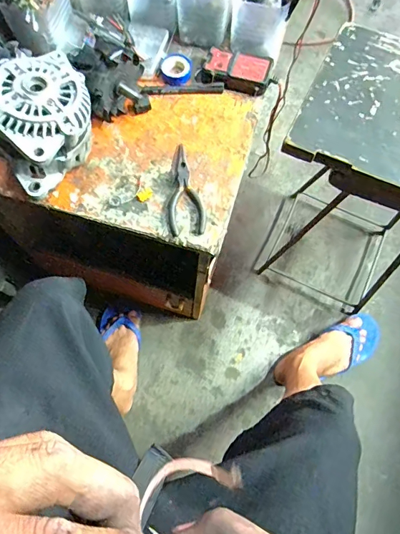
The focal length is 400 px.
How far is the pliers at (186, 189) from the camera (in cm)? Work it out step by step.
Edge pixels: (180, 144), (174, 237)
Actual size parallel to the image plane ≈ 13.8 cm
Size in the image = √((180 - 174)² + (237 - 144)²) = 93 px
Depth = focal length × actual size / size in the image = 400 × 13.8 / 93 = 59.4 cm
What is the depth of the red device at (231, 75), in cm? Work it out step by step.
Edge pixels: (201, 68), (270, 81)
Actual size parallel to the image plane ≈ 11.5 cm
Size in the image = √((270 - 201)² + (81 - 68)²) = 70 px
Depth = focal length × actual size / size in the image = 400 × 11.5 / 70 = 65.7 cm
